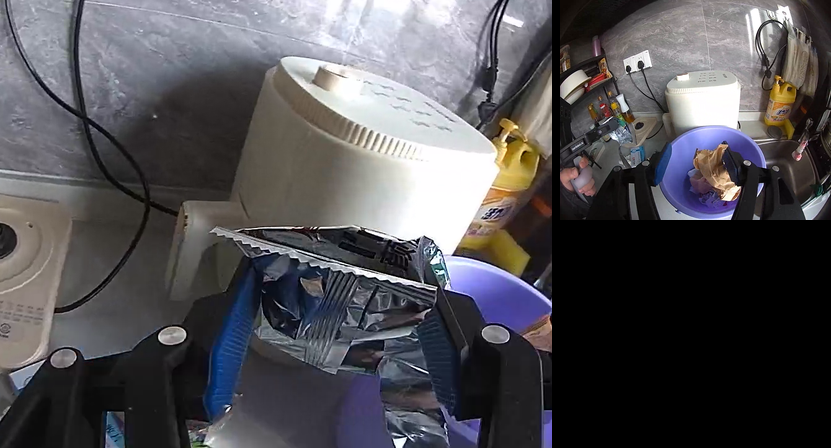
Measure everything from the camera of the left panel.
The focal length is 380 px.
Pixel (491, 330) sits 7.6 cm from the camera.
Pixel (465, 181) and the crumpled silver foil snack bag near (338, 298) differ in depth, and the closer of them is the crumpled silver foil snack bag near (338, 298).
In this photo, of pixel (332, 424) and pixel (456, 135), the one closer to the camera is pixel (456, 135).
